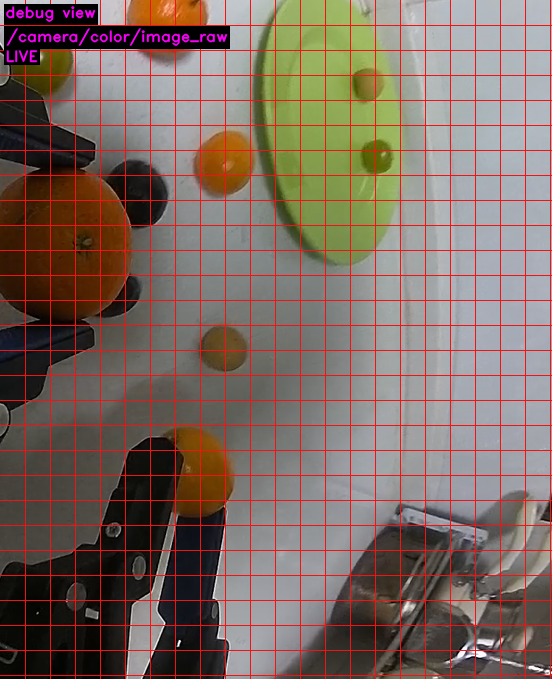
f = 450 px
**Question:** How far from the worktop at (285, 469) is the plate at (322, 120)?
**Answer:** about 28.0 cm

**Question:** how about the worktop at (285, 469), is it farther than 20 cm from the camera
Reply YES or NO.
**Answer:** YES

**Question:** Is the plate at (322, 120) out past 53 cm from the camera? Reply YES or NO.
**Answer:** NO

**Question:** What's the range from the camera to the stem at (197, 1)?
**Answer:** about 15.8 cm

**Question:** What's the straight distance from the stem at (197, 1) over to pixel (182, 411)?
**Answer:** about 21.7 cm

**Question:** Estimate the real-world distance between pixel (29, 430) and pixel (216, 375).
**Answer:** about 12.1 cm

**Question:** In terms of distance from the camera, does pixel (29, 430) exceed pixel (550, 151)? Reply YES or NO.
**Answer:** NO

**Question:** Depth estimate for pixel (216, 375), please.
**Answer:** about 27.5 cm

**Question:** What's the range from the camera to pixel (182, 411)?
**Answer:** about 25.7 cm

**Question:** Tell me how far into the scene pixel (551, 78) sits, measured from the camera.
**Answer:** about 31.1 cm

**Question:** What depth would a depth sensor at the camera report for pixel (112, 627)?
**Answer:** about 9.3 cm

